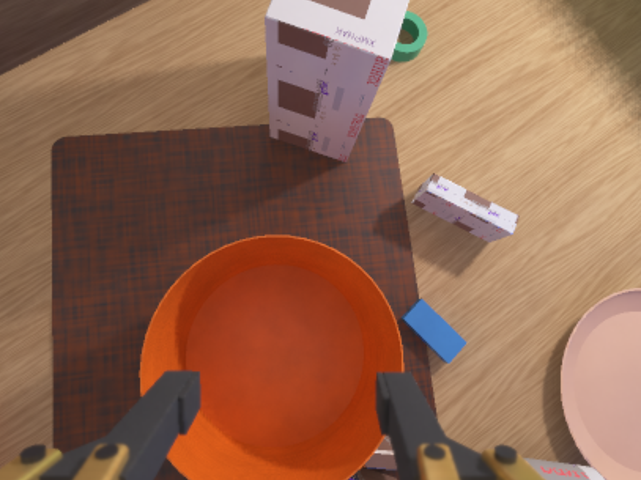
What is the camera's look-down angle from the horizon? 79°.
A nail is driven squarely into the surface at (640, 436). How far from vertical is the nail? 0°.
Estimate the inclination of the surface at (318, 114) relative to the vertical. 0°.
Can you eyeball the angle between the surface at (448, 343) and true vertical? 90°.
